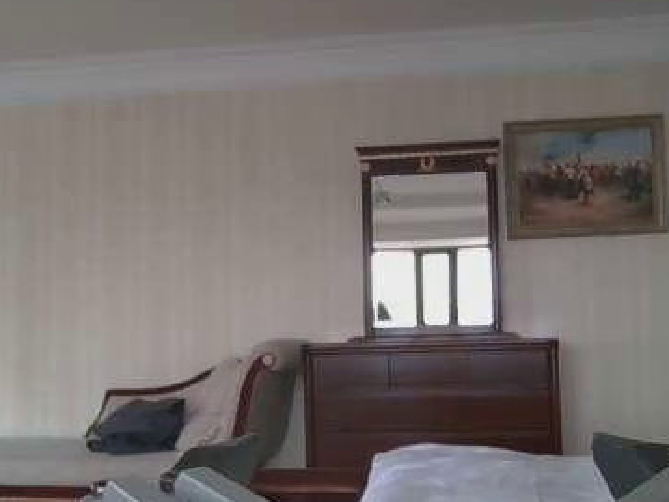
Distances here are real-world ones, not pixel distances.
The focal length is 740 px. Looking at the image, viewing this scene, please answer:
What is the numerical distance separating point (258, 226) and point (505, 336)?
4.794 feet

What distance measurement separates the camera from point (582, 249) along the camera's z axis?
144.48 inches

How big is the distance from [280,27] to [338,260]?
1230 millimetres

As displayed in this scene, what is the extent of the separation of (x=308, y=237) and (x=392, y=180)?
542 mm

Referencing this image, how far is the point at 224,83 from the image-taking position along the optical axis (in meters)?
4.127

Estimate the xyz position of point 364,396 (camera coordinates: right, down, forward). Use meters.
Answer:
(0.139, 0.663, 3.326)

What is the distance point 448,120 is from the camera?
387.1 cm

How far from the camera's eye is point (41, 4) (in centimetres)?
358.1

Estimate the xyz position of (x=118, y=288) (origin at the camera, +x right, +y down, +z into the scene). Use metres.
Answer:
(-1.181, 0.208, 4.122)

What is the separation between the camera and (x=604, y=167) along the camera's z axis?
3.684 m

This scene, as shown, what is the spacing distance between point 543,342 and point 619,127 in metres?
1.263

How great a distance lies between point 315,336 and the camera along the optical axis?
3.880m

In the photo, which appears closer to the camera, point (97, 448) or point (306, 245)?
point (97, 448)

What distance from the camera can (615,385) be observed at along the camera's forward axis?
3.569 meters

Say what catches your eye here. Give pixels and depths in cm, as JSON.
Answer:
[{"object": "dresser", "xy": [433, 400], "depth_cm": 326.6}]

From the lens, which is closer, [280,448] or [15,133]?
[280,448]

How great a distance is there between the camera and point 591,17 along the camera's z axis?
370.2cm

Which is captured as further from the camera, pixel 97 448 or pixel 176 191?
pixel 176 191
